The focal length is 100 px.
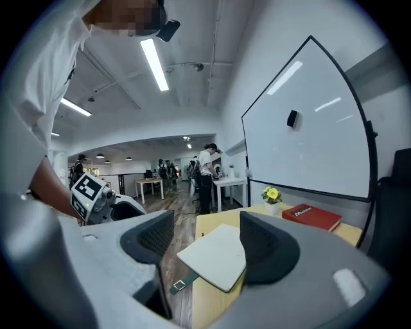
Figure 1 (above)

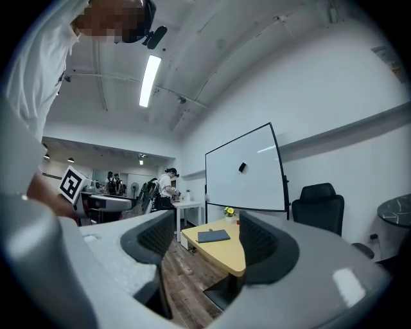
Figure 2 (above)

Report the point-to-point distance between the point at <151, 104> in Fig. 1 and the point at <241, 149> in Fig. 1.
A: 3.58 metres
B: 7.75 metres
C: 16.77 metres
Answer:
A
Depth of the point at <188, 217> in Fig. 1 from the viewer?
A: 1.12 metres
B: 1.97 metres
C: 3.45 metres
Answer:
B
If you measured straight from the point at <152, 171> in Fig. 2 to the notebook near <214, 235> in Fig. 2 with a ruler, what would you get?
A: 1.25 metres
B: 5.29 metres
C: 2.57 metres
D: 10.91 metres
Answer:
B
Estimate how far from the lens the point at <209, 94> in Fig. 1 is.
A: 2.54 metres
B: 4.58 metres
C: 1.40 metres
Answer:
A
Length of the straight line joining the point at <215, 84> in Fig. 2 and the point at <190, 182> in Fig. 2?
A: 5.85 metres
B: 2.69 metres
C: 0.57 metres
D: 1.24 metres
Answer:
B
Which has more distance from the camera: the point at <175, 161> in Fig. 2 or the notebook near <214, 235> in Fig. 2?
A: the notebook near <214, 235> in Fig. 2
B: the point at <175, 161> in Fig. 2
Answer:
B
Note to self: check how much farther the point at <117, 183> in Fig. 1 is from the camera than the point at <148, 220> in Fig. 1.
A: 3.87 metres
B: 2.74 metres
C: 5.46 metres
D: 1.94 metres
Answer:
B
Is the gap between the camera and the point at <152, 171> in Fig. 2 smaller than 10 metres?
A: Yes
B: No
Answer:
A
